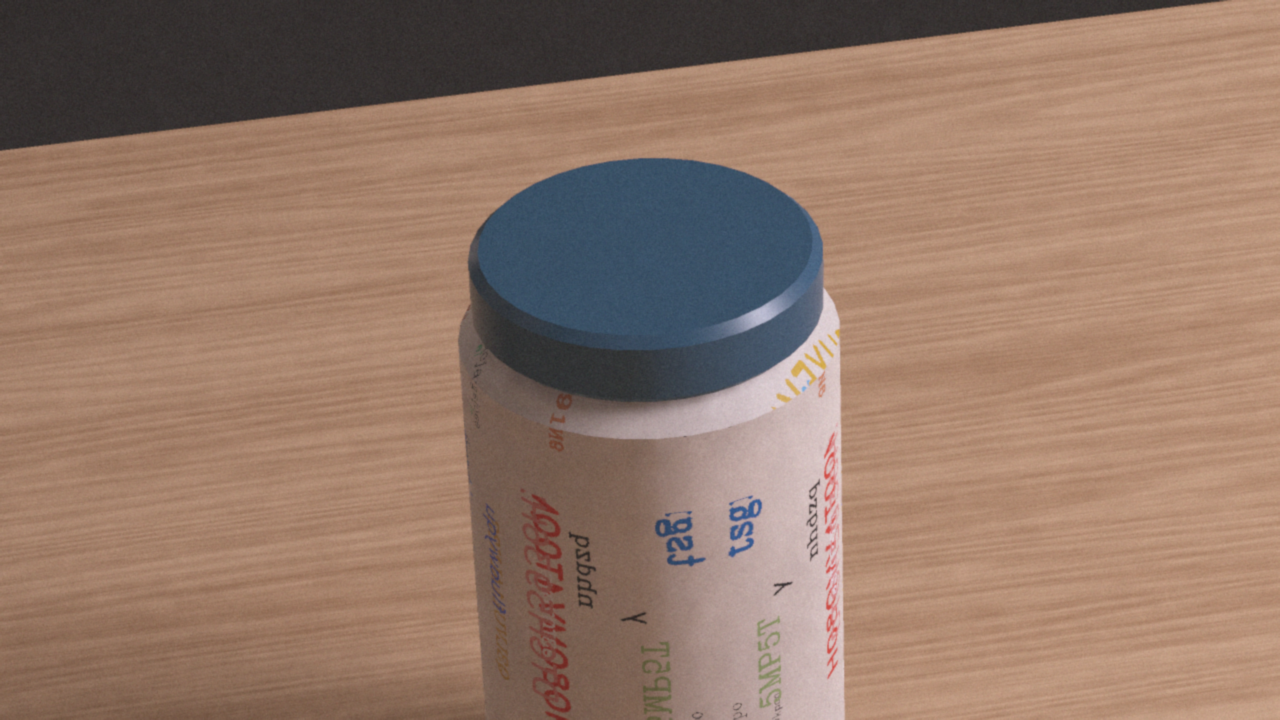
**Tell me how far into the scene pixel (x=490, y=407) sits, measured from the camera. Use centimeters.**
That's 79.3 centimeters.

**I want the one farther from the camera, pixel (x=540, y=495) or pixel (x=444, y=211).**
Probably pixel (x=444, y=211).

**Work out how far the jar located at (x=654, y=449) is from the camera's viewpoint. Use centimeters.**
Somewhere near 77.9 centimeters.

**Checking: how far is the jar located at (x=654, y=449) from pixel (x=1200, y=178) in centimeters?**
I'd say 34.3 centimeters.

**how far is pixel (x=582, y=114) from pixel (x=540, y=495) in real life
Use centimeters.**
Best guess: 34.3 centimeters.

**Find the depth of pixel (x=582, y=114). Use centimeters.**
Pixel (x=582, y=114) sits about 112.4 centimeters away.

